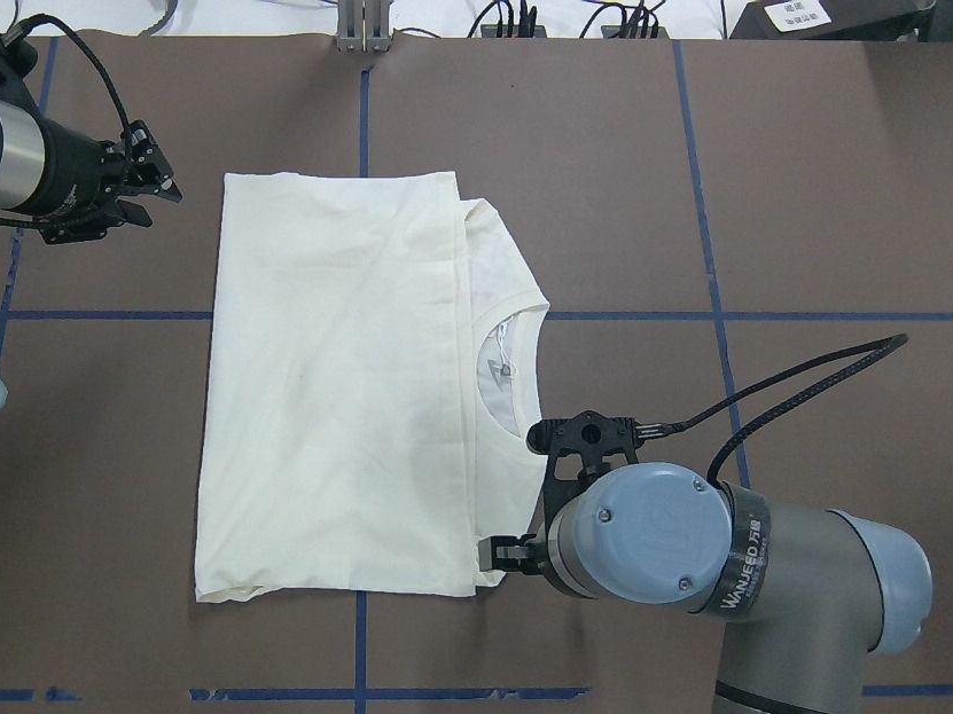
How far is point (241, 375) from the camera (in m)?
0.86
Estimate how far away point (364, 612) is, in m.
0.78
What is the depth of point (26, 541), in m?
0.81
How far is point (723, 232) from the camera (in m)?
0.94
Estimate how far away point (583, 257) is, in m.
0.93
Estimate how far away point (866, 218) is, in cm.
94.9
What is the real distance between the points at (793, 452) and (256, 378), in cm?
57.4
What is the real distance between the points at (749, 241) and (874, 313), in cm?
15.7
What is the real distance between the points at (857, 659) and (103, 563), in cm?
64.6
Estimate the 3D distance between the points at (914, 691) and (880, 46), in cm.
80.5
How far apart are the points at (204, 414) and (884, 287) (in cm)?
78.6
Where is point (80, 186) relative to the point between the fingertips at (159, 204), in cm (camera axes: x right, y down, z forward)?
-1.9, 2.4, -14.8
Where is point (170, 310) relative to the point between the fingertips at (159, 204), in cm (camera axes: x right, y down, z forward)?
-2.6, 8.3, 13.6
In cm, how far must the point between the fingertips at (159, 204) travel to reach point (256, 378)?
20.1
